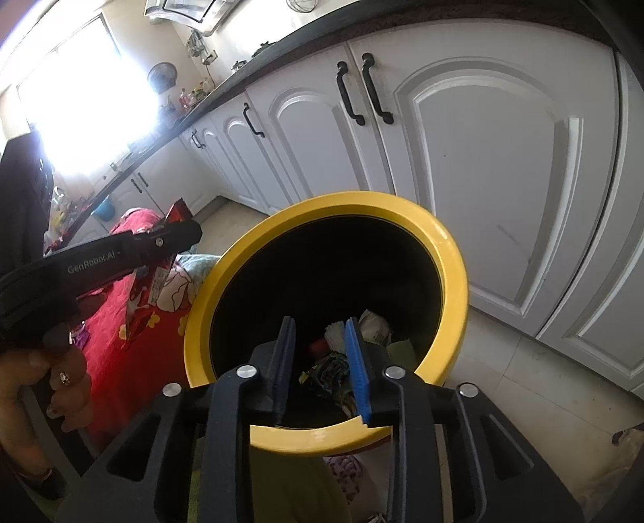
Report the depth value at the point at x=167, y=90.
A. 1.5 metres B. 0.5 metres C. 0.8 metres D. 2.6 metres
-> A
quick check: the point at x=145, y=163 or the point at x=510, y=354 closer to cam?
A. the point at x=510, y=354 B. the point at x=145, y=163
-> A
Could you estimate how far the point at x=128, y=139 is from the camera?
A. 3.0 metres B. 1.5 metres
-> B
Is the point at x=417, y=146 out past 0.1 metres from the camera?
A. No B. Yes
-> B
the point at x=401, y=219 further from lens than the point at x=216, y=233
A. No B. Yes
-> A
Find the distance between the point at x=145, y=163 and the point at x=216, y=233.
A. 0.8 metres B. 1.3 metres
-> A
